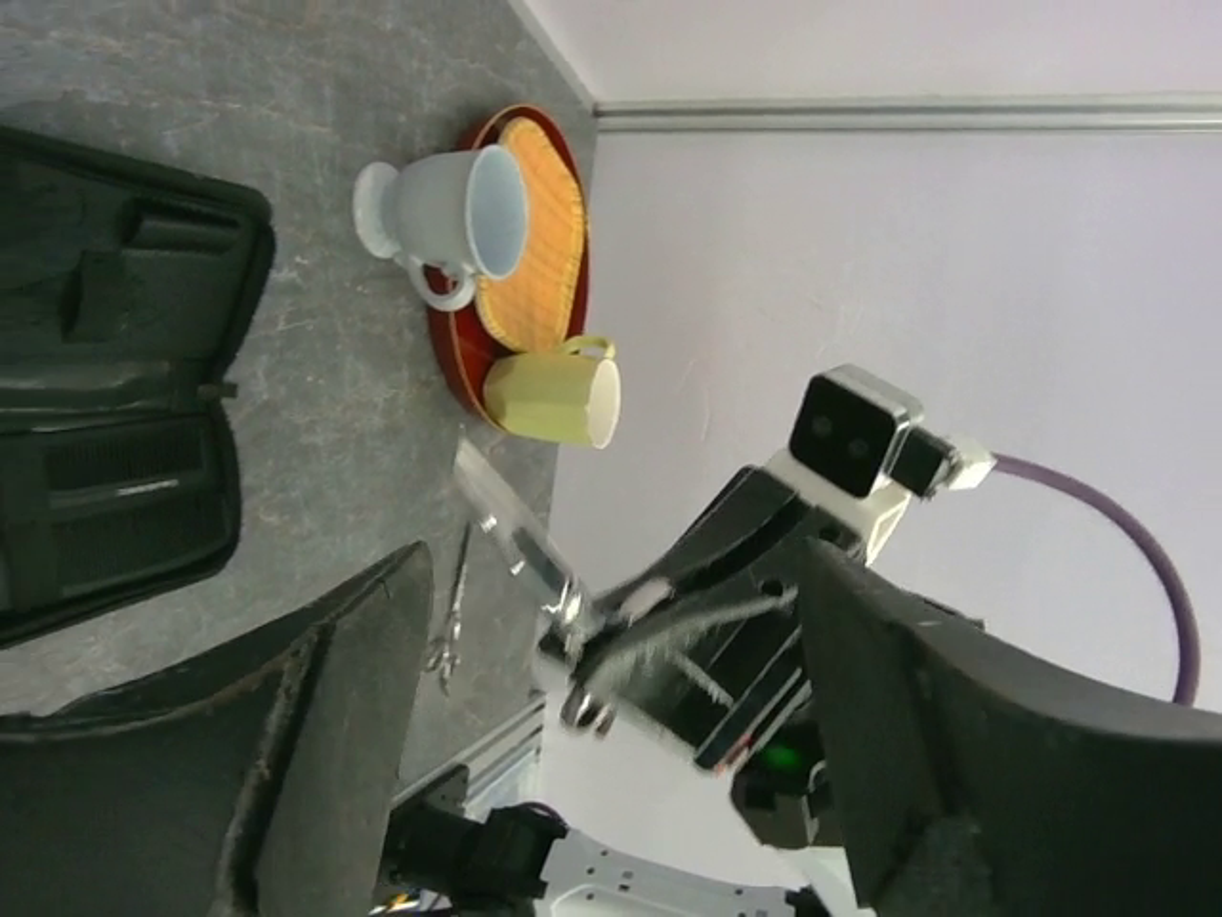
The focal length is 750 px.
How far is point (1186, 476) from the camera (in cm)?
73.5
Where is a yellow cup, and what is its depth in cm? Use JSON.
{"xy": [558, 396], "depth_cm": 65.6}
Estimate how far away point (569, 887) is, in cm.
57.7
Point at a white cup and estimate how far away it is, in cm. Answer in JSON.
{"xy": [451, 211], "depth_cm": 46.8}
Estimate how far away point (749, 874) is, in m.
0.887
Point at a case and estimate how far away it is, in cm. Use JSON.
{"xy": [134, 262], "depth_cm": 32.8}
